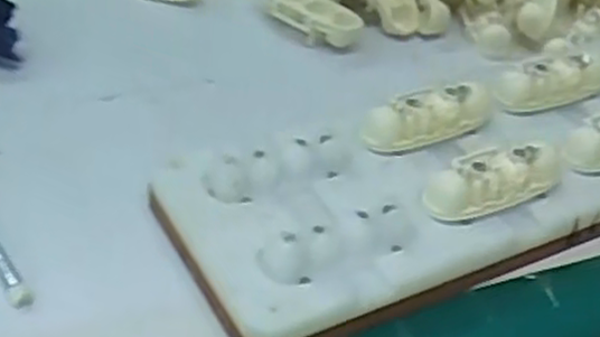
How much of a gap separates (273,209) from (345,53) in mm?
149

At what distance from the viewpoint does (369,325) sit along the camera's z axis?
31.5cm

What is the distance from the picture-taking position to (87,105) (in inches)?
15.90

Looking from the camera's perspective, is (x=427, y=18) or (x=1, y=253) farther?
(x=427, y=18)

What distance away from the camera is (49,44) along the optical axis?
0.436 metres

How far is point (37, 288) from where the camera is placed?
0.313 meters

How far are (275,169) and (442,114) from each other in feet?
0.265

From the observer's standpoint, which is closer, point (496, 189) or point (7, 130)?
point (496, 189)

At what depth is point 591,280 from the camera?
0.345 metres

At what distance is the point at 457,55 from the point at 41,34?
217 millimetres

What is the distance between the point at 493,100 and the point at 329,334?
0.146 meters

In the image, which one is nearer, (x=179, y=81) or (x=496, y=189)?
(x=496, y=189)

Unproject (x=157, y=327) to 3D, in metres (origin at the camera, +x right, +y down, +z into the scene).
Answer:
(-0.051, 0.057, 0.309)

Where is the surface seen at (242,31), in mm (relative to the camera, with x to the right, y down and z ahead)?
(-31, -73, 464)

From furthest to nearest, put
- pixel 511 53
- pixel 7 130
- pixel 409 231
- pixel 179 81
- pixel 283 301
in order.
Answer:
pixel 511 53
pixel 179 81
pixel 7 130
pixel 409 231
pixel 283 301

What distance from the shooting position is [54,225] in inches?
13.43

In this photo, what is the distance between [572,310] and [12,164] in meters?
0.237

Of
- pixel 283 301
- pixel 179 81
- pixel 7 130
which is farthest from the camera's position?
pixel 179 81

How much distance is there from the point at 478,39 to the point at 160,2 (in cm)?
17.5

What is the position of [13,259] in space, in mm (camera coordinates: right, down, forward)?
(-108, 34, 322)

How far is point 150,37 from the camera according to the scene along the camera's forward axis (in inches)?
17.86

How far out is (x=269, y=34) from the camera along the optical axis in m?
0.460

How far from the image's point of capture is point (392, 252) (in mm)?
324
